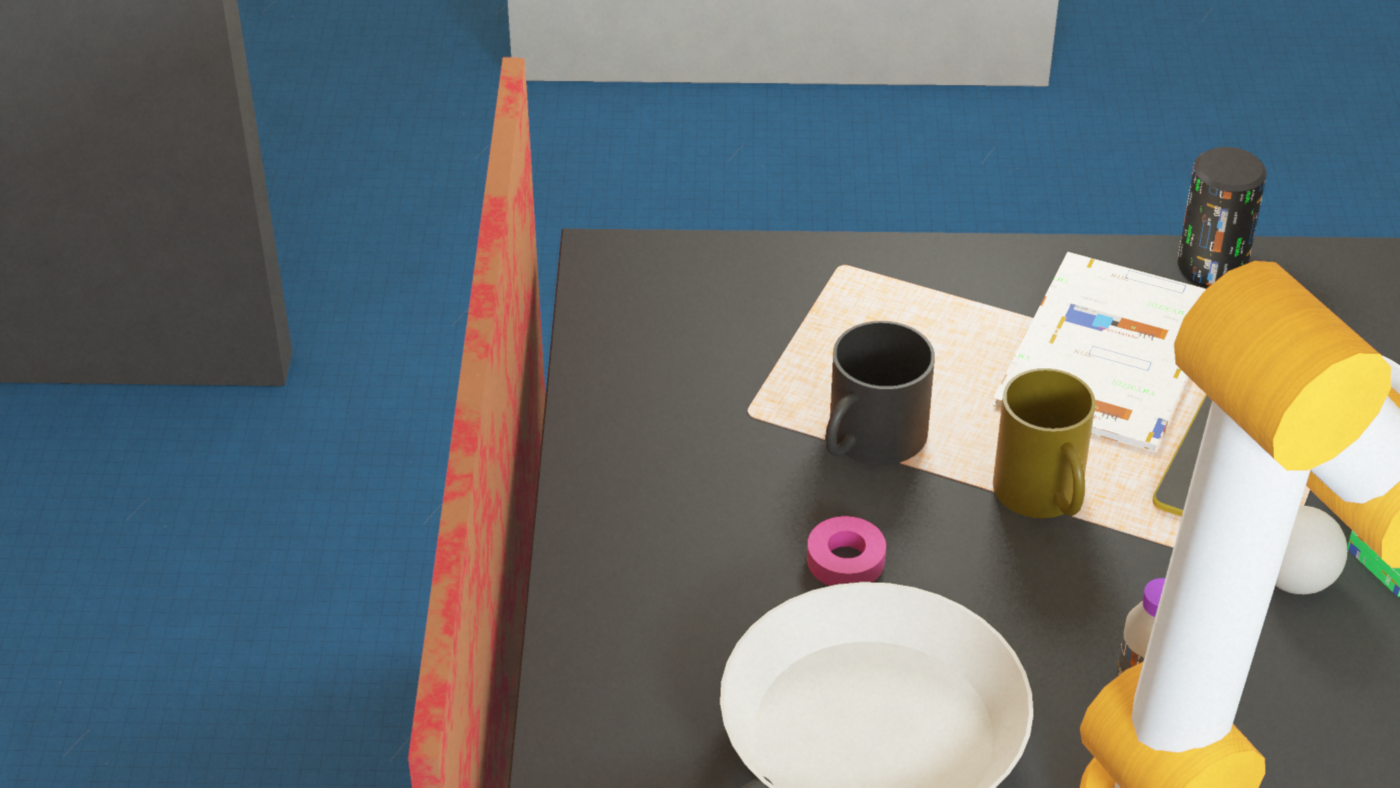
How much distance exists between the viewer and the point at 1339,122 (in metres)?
3.48

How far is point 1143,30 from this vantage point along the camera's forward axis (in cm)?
364.9

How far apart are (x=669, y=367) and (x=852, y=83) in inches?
56.72

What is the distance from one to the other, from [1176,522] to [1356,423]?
0.55 meters

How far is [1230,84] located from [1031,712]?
1920mm

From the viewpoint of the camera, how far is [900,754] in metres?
1.86

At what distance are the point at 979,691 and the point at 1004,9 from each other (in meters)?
1.75

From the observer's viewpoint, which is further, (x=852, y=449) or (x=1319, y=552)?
(x=852, y=449)

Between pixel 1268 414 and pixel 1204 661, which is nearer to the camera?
pixel 1268 414

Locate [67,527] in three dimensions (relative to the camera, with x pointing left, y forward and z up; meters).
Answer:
(0.760, 2.891, -0.160)

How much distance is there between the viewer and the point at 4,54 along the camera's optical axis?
8.936 ft

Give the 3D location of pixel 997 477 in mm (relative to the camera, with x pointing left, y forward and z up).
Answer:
(-254, 2056, -71)

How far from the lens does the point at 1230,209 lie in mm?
2203

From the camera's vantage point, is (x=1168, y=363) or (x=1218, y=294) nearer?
(x=1218, y=294)

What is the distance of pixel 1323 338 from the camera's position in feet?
4.80

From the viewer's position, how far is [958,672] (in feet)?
6.30

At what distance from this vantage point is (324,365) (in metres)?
3.10
